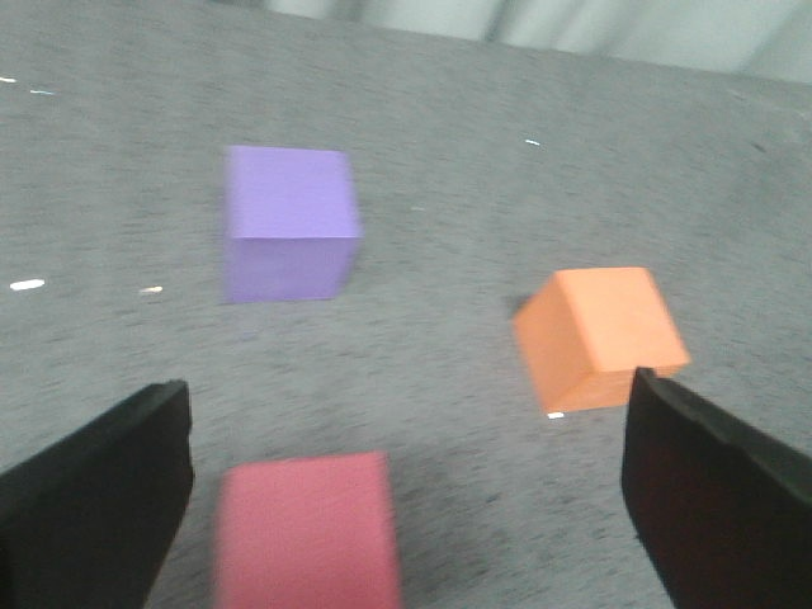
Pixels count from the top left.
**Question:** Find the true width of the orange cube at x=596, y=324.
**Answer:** 82 millimetres

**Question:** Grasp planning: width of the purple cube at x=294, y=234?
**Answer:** 66 millimetres

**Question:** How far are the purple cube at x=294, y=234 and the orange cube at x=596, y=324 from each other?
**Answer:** 162 millimetres

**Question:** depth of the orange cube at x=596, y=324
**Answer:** 326 millimetres

